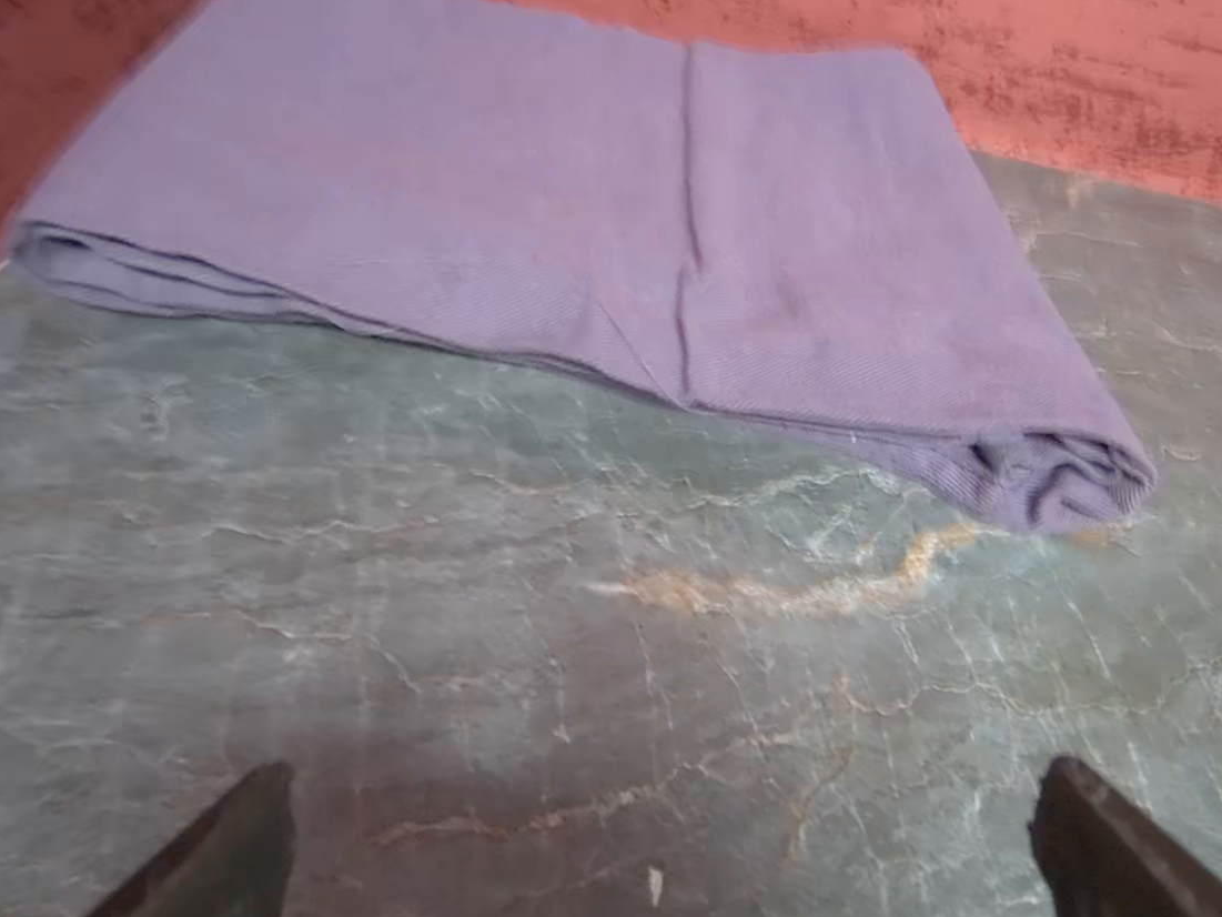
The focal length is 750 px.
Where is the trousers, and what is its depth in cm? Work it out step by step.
Location: (531, 200)
Opposite edges: (122, 86), (1058, 315)
Span in the image = sqrt((1058 - 122)**2 + (315 - 86)**2) = 964 px
Real span ~ 32.8 cm
Depth = focal length * real span / span in the image = 750 * 32.8 / 964 = 25.5 cm
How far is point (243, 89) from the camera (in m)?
0.265
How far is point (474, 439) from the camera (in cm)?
22.9
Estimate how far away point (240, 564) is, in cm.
18.9
